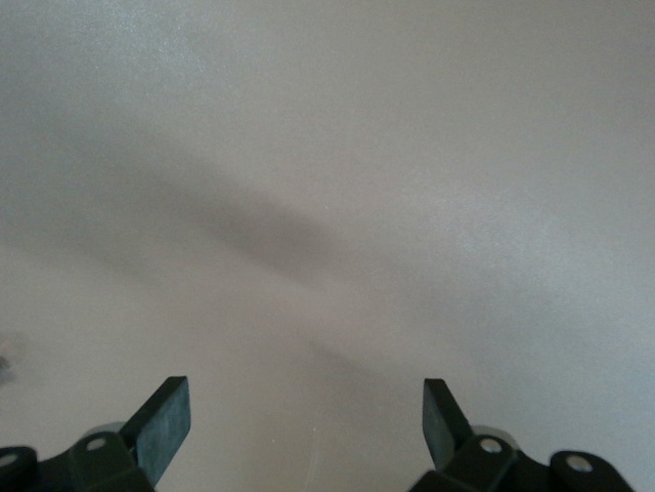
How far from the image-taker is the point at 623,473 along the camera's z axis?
29.1 centimetres

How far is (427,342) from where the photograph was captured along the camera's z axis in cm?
26.0

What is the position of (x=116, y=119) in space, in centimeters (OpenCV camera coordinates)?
(-12.0, -7.3, 22.0)

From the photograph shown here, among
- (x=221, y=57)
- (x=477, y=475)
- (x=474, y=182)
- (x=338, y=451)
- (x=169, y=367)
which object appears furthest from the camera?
(x=338, y=451)

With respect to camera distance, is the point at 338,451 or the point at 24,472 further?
the point at 338,451

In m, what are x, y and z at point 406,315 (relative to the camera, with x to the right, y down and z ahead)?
(0.049, 0.042, 0.255)

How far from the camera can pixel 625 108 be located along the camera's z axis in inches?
9.00

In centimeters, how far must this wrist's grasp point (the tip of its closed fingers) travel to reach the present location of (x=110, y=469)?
8.5

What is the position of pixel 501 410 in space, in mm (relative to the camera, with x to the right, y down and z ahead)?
(119, 111, 274)

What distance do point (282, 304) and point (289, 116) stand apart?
0.11 metres

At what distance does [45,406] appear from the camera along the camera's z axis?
26.2 centimetres

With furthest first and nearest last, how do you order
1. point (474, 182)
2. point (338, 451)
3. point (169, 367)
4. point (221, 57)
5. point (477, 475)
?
1. point (338, 451)
2. point (169, 367)
3. point (474, 182)
4. point (221, 57)
5. point (477, 475)

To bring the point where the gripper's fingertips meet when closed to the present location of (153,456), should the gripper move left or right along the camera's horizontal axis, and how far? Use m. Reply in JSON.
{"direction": "left", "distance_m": 0.044}

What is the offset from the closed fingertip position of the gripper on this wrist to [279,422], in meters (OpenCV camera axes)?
(-0.024, 0.056, 0.106)

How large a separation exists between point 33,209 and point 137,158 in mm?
70

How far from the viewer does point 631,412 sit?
0.28 metres

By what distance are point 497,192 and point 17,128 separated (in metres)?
0.28

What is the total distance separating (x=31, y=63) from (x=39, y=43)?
0.44 inches

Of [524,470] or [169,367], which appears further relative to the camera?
[169,367]

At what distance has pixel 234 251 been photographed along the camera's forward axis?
0.24 meters

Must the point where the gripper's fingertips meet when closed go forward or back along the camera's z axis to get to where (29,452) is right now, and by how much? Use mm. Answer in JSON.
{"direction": "back", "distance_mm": 64}

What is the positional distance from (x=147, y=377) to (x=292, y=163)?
6.63 inches

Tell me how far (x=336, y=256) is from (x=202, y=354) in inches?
4.25

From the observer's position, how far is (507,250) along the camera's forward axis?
0.25 m

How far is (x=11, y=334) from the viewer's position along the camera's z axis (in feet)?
0.82

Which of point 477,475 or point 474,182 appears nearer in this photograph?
point 477,475

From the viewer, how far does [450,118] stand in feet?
0.74
